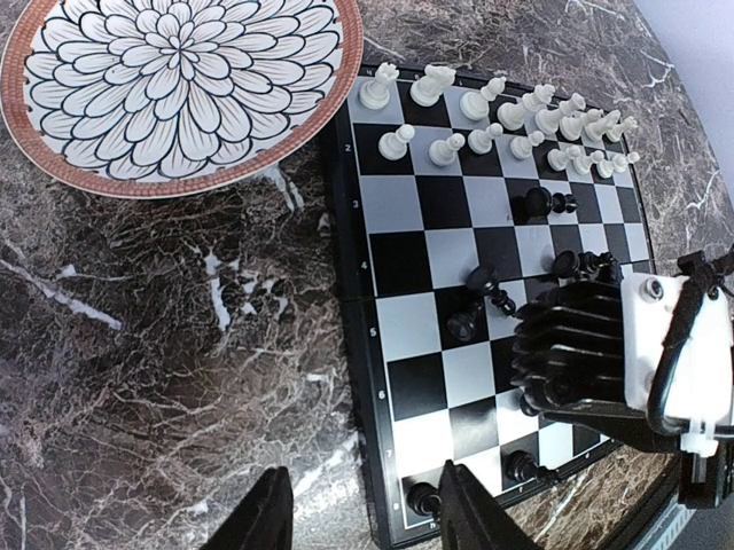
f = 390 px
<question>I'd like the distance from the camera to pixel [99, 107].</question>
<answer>The camera is 16.9 cm from pixel [99, 107].</answer>
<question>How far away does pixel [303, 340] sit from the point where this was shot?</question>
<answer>19.8 cm from the camera.</answer>
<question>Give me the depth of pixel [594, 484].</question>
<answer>Estimated at 24.6 cm.</answer>
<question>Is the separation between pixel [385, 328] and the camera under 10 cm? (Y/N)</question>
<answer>N.</answer>
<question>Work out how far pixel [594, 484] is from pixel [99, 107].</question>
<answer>Estimated: 42.7 cm.</answer>
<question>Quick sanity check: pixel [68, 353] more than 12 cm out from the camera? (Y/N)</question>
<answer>Y.</answer>
